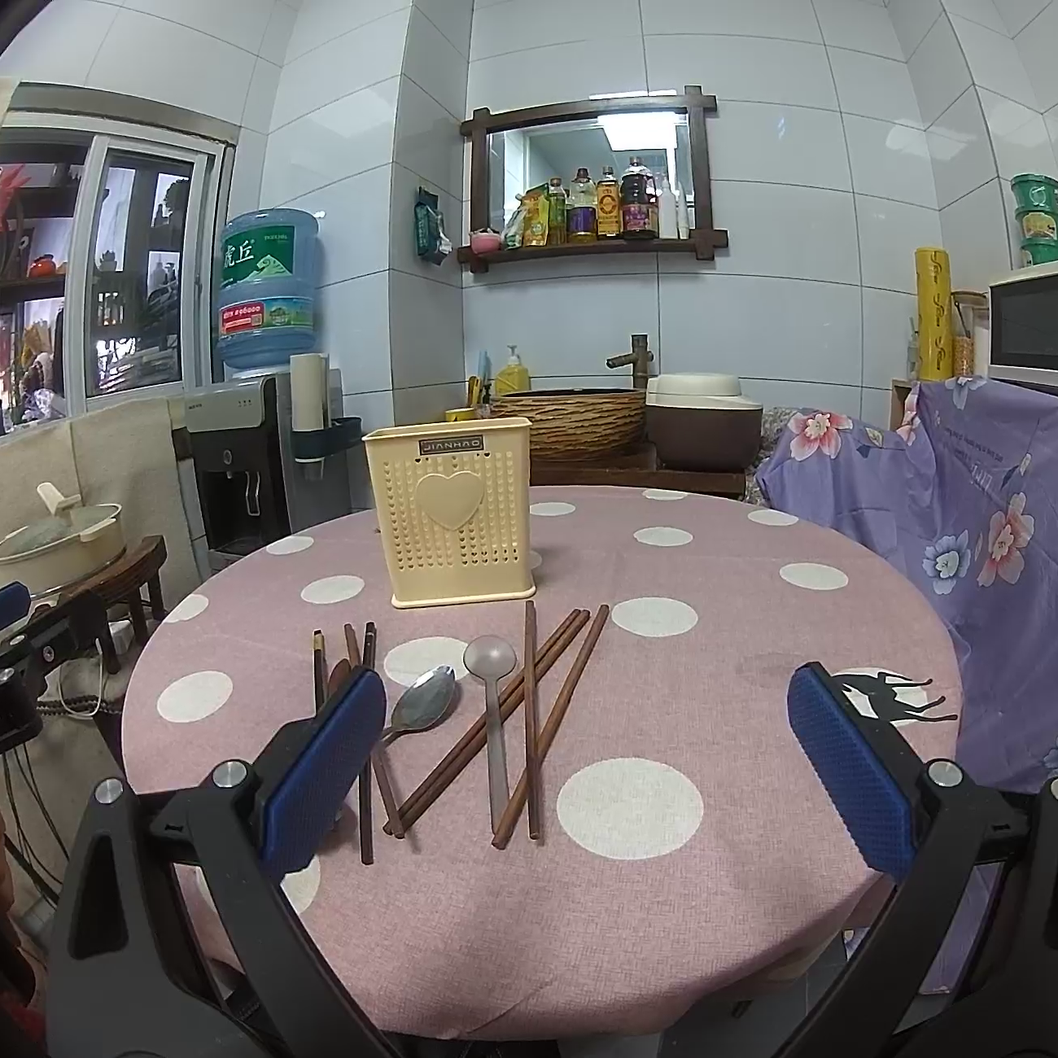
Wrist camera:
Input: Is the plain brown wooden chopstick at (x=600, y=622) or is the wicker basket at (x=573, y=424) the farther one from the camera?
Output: The wicker basket.
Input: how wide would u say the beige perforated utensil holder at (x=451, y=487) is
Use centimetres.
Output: 13.0 centimetres.
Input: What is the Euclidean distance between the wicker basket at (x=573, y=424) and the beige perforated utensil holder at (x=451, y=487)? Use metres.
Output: 0.647 metres.
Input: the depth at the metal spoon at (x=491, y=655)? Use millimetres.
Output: 328 millimetres.
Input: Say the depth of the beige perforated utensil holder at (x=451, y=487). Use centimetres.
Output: 40.3 centimetres.
